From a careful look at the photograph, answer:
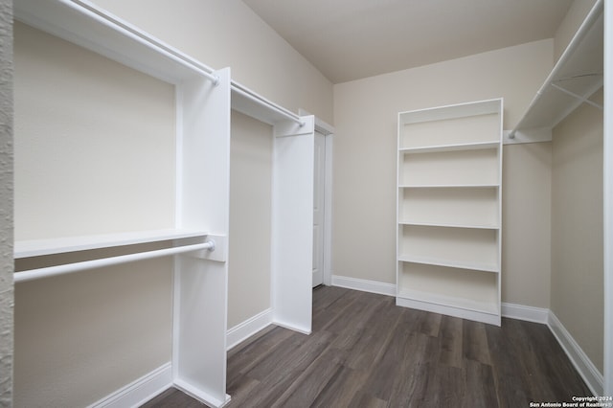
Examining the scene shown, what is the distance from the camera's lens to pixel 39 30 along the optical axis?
1.13m

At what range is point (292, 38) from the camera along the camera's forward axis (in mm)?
2664

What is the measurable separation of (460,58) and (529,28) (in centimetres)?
61

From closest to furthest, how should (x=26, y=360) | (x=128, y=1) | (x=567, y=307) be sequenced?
(x=26, y=360)
(x=128, y=1)
(x=567, y=307)

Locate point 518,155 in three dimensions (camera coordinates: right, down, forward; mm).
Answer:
(2049, -467, 2693)

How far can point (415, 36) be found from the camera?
102 inches

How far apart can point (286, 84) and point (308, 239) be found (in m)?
1.53

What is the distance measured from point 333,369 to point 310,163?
151cm

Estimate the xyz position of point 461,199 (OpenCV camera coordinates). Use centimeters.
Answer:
(160, -4, 288)

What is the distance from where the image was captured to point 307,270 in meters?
2.33

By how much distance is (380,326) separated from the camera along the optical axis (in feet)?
8.19

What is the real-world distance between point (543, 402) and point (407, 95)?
2886 millimetres

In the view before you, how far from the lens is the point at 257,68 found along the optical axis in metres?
2.34

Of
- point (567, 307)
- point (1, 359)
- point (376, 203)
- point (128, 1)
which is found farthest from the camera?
point (376, 203)

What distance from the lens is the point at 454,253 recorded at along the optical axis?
9.58ft

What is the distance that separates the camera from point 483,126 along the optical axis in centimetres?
280

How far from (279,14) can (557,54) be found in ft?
8.00

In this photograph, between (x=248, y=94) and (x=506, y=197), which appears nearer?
(x=248, y=94)

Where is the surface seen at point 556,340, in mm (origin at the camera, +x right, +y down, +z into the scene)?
(2024, 1103, 2254)

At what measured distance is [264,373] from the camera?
181cm

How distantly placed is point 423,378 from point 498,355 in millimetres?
709

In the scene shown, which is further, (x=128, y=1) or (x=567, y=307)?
(x=567, y=307)

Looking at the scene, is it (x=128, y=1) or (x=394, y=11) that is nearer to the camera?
(x=128, y=1)
